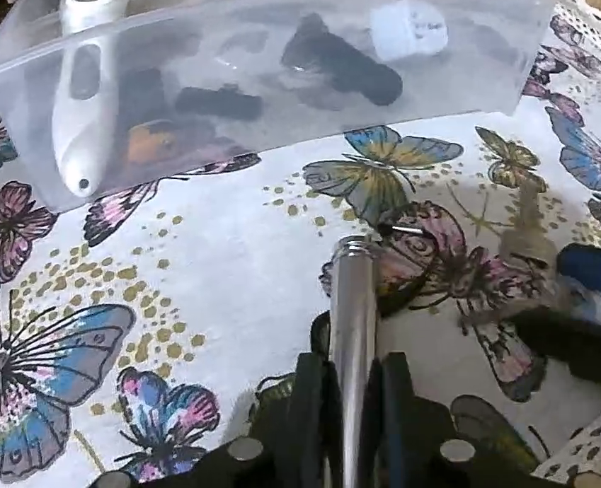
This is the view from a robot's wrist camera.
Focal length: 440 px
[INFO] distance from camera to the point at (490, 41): 7 inches
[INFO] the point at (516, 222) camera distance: 7 inches
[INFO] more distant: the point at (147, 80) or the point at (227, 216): the point at (227, 216)
